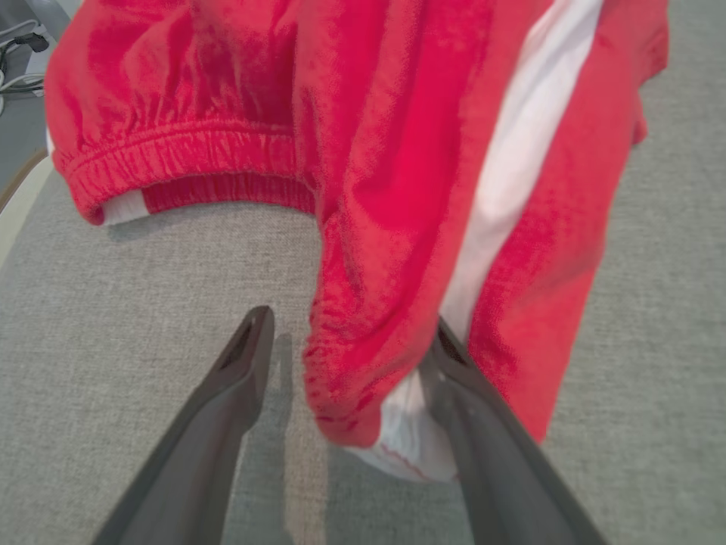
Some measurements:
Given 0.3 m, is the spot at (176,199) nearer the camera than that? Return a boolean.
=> true
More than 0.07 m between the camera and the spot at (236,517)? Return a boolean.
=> true
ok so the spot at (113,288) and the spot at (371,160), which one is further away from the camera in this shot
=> the spot at (113,288)
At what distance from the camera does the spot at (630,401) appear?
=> 0.114 m
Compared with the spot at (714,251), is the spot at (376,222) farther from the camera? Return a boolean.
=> false
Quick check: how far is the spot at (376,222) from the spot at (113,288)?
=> 0.124 m
